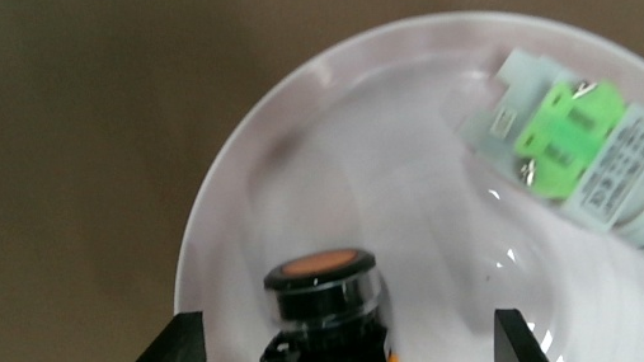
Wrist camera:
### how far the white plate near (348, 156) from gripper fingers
roughly 0.054 m

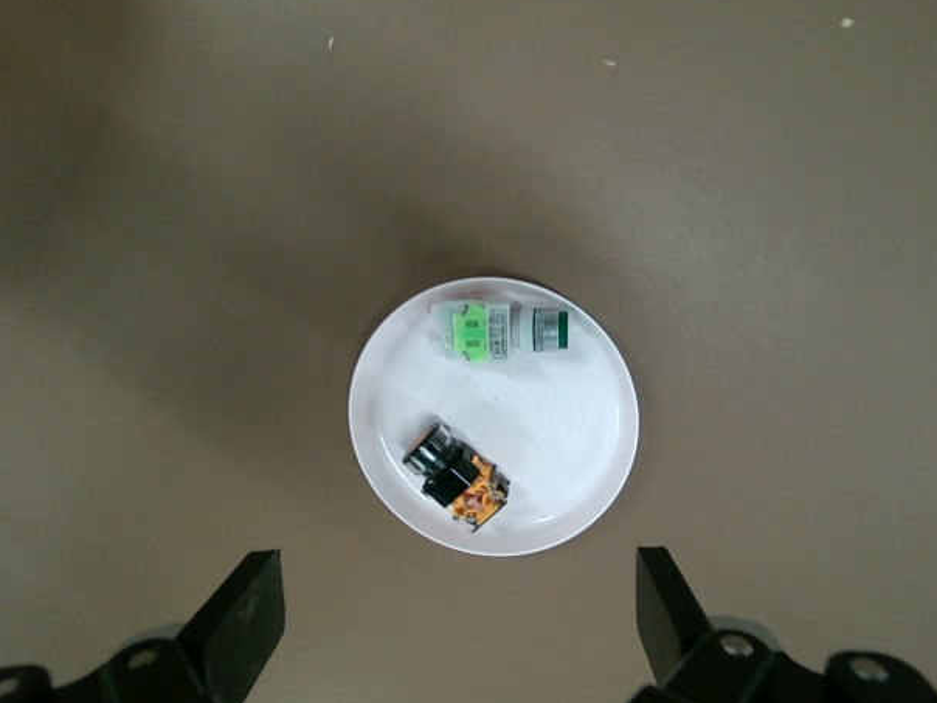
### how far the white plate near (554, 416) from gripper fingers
roughly 0.230 m

